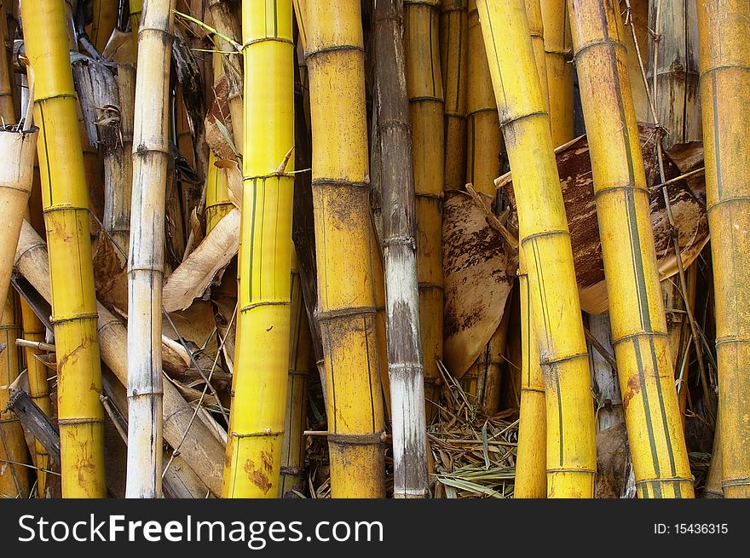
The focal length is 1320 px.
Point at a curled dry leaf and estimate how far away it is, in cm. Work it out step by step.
Pixel: (470, 279)
Endpoints: (462, 375), (472, 199)
Size in the image = √((472 - 462)² + (375 - 199)²) = 176 px
True size ≈ 29.4 cm
Distance from the camera = focal length · true size / size in the image = 1320 · 29.4 / 176 = 220.5 cm
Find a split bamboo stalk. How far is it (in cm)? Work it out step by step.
Pixel: (118, 359)
Endpoints: (20, 232), (220, 492)
Size in the image = √((220 - 20)² + (492 - 232)²) = 328 px
True size ≈ 54.3 cm
Distance from the camera = focal length · true size / size in the image = 1320 · 54.3 / 328 = 218.5 cm
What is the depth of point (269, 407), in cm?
191.2
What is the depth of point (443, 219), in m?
2.237
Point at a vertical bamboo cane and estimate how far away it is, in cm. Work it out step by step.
Pixel: (296, 388)
Endpoints: (292, 250), (292, 489)
Size in the image = 489 - 250 = 239 px
True size ≈ 39.2 cm
Distance from the camera = focal length · true size / size in the image = 1320 · 39.2 / 239 = 216.5 cm
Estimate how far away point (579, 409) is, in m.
1.807
